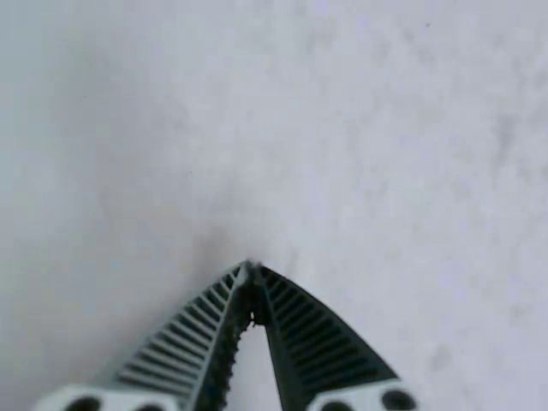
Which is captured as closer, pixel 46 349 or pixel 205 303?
pixel 205 303

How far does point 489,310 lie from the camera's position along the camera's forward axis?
0.462ft

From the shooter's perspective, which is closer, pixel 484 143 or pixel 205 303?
pixel 205 303

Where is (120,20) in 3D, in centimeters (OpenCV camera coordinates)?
(-5.6, -6.9, 15.1)

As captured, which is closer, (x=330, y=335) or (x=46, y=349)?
(x=330, y=335)

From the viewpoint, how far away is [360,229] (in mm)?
148

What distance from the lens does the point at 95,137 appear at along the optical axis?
0.488ft

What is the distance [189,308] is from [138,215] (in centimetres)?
5.5

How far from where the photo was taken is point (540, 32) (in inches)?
5.75

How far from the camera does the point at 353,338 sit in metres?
0.094

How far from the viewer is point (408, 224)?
0.147 m

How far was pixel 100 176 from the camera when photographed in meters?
0.148

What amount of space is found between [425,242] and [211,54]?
0.351 feet

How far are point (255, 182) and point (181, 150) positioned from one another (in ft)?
0.101

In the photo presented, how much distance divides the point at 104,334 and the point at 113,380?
0.068 m

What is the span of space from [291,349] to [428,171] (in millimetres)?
86

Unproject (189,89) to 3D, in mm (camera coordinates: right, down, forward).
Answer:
(-29, -42, 149)

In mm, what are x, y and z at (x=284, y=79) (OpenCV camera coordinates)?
(7, -46, 147)

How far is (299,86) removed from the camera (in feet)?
0.487

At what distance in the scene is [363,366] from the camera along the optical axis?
0.088 metres

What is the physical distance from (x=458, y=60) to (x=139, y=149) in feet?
0.414
